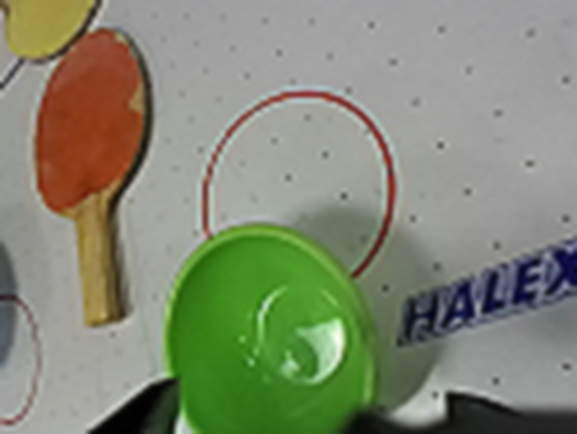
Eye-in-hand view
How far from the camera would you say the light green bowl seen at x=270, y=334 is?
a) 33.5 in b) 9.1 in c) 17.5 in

b)

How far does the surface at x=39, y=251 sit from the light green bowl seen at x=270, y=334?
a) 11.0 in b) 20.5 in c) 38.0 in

a)

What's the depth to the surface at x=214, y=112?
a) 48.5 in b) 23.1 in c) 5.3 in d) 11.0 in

d)

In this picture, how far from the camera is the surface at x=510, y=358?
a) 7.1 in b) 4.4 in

a)

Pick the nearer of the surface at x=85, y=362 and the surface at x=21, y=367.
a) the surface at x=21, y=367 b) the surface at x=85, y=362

b)

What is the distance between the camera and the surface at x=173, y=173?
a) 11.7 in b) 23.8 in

a)

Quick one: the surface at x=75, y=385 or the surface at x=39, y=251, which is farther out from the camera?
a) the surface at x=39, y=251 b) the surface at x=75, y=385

a)

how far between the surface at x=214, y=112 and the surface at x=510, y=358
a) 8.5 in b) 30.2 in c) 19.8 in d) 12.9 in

a)

